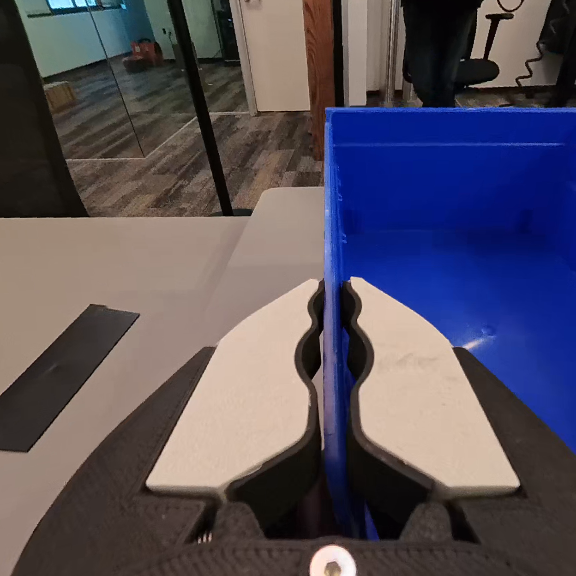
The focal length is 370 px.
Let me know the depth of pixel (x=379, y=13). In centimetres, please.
Approximately 360.5cm.

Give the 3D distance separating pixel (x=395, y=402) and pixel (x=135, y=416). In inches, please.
Somewhere around 2.1in.

